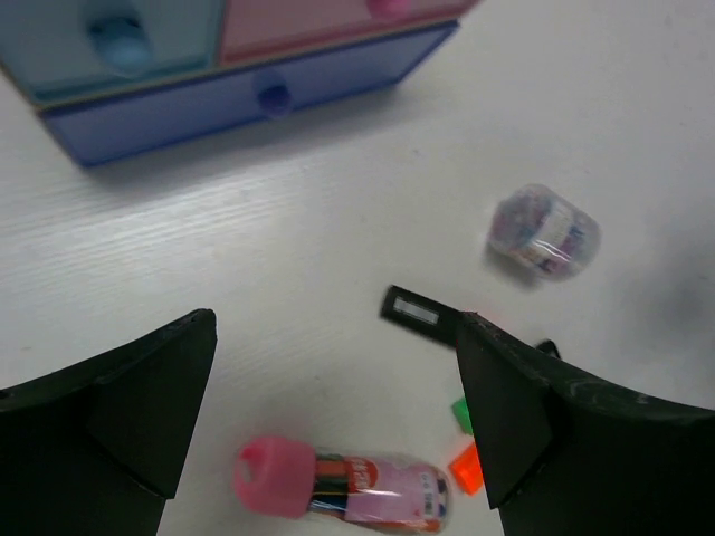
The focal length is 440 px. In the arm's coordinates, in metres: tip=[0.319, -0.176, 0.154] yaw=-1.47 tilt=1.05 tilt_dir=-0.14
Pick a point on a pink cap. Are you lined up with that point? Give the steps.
Pink cap: at (274, 475)
Where the gripper would land if lowered straight down: (256, 322)
Gap right in the picture ≈ 0.005 m
Gap up in the picture ≈ -0.085 m
Picture right, in the arm's axes = (cos(yaw), sin(yaw)) = (cos(-1.47), sin(-1.47)) = (0.101, -0.995)
Picture up, in the arm's axes = (-sin(yaw), cos(yaw)) = (0.995, 0.101)
Move = gap right * picture right + gap up * picture up = 0.005 * (0.101, -0.995) + (-0.085) * (0.995, 0.101) = (-0.084, -0.014) m
Target = tip + move = (0.319, -0.176) + (-0.084, -0.014) = (0.235, -0.190) m
Length of the move = sqrt((-0.084)^2 + (-0.014)^2) = 0.085 m
Lined up (within 0.02 m)? 0.085 >= 0.02, so no
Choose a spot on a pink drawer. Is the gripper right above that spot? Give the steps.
Pink drawer: at (261, 28)
Where the gripper would land if lowered straight down: (256, 322)
Gap right in the picture ≈ -0.022 m
Gap up in the picture ≈ 0.121 m
Picture right, in the arm's axes = (cos(yaw), sin(yaw)) = (cos(-1.47), sin(-1.47)) = (0.101, -0.995)
Picture up, in the arm's axes = (-sin(yaw), cos(yaw)) = (0.995, 0.101)
Move = gap right * picture right + gap up * picture up = -0.022 * (0.101, -0.995) + 0.121 * (0.995, 0.101) = (0.118, 0.034) m
Target = tip + move = (0.319, -0.176) + (0.118, 0.034) = (0.437, -0.142) m
Length of the move = sqrt(0.118^2 + 0.034^2) = 0.123 m
Lined up (within 0.02 m)? 0.123 >= 0.02, so no
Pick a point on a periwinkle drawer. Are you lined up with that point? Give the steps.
Periwinkle drawer: at (115, 127)
Where the gripper would land if lowered straight down: (256, 322)
Gap right in the picture ≈ -0.081 m
Gap up in the picture ≈ 0.094 m
Picture right, in the arm's axes = (cos(yaw), sin(yaw)) = (cos(-1.47), sin(-1.47)) = (0.101, -0.995)
Picture up, in the arm's axes = (-sin(yaw), cos(yaw)) = (0.995, 0.101)
Move = gap right * picture right + gap up * picture up = -0.081 * (0.101, -0.995) + 0.094 * (0.995, 0.101) = (0.085, 0.090) m
Target = tip + move = (0.319, -0.176) + (0.085, 0.090) = (0.404, -0.086) m
Length of the move = sqrt(0.085^2 + 0.090^2) = 0.124 m
Lined up (within 0.02 m)? 0.124 >= 0.02, so no
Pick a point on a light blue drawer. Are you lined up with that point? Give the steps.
Light blue drawer: at (65, 49)
Where the gripper would land if lowered straight down: (256, 322)
Gap right in the picture ≈ -0.089 m
Gap up in the picture ≈ 0.091 m
Picture right, in the arm's axes = (cos(yaw), sin(yaw)) = (cos(-1.47), sin(-1.47)) = (0.101, -0.995)
Picture up, in the arm's axes = (-sin(yaw), cos(yaw)) = (0.995, 0.101)
Move = gap right * picture right + gap up * picture up = -0.089 * (0.101, -0.995) + 0.091 * (0.995, 0.101) = (0.082, 0.098) m
Target = tip + move = (0.319, -0.176) + (0.082, 0.098) = (0.401, -0.078) m
Length of the move = sqrt(0.082^2 + 0.098^2) = 0.128 m
Lined up (within 0.02 m)? 0.128 >= 0.02, so no
